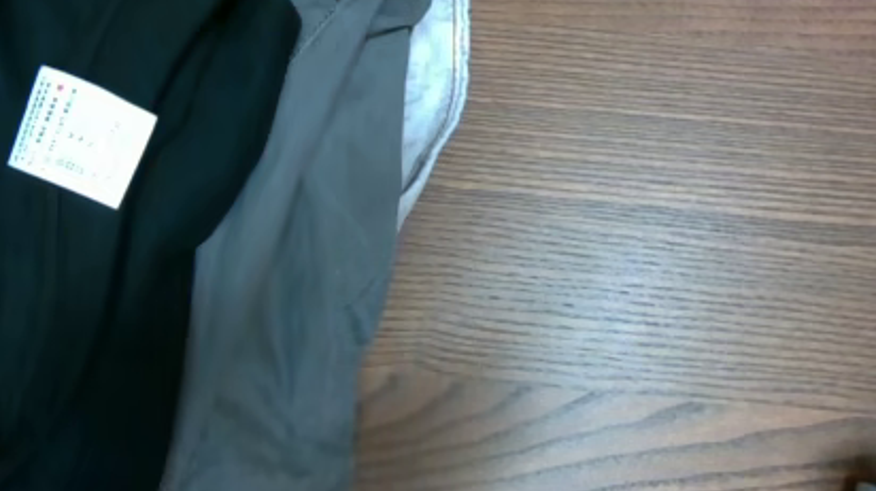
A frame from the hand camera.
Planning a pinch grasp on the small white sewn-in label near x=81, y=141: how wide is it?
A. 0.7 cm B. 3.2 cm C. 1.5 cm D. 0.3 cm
B.
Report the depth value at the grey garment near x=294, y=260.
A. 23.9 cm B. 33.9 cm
A.
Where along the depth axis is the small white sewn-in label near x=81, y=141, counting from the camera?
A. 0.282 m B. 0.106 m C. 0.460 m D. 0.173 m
D.
